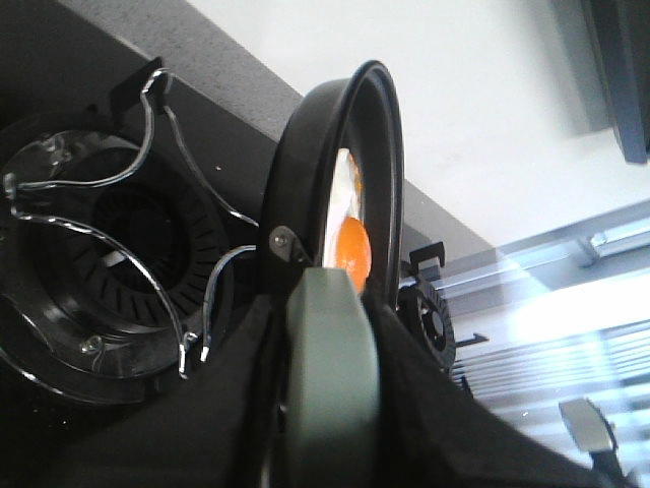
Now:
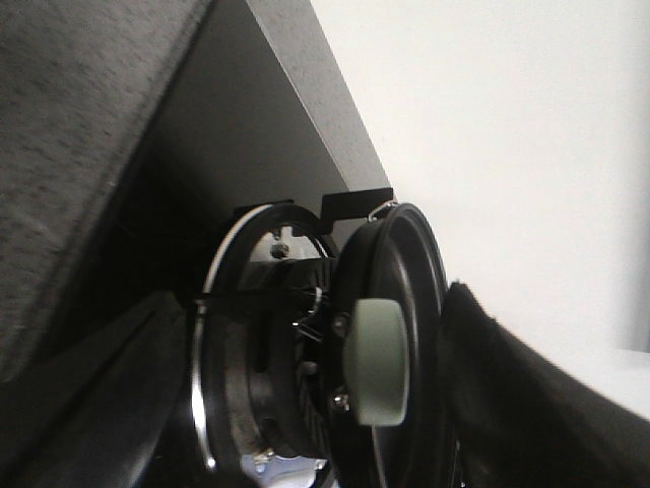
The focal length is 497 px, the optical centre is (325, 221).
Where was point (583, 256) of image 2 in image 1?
[475, 59]
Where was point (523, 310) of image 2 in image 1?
[452, 136]
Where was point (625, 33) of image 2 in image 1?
out of view
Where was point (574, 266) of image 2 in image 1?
[473, 73]
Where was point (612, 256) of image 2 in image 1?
[503, 48]
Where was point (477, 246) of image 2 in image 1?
hidden
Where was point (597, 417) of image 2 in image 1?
on the gripper
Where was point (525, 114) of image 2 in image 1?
out of view
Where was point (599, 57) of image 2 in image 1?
out of view
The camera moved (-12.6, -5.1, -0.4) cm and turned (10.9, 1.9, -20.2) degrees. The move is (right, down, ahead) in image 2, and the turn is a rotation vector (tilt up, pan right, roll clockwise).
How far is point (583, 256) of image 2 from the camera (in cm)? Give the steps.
In image 1: (475, 59)
Lens distortion: small
With the camera's turn undone = (475, 59) rotated by (-10.9, -1.9, 20.2) degrees = (481, 213)
Disparity in x = 481 − 583 = -102 px
Pixels from centre = 481 − 325 = 156 px
Depth = (focal length × move right − pixels from centre × move ahead) / disparity = (497 × (-12.6) − 156 × (-0.4)) / (-102) = (-6262.2 − (-62.4)) / (-102) = -6199.8 / (-102) = 60.8 cm
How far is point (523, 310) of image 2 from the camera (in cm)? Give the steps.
In image 1: (452, 136)
Lens distortion: small
With the camera's turn undone = (452, 136) rotated by (-10.9, -1.9, 20.2) degrees = (439, 275)
Disparity in x = 439 − 523 = -84 px
Pixels from centre = 439 − 325 = 114 px
Depth = (focal length × move right − pixels from centre × move ahead) / disparity = (497 × (-12.6) − 114 × (-0.4)) / (-84) = (-6262.2 − (-45.6)) / (-84) = -6216.6 / (-84) = 74.0 cm
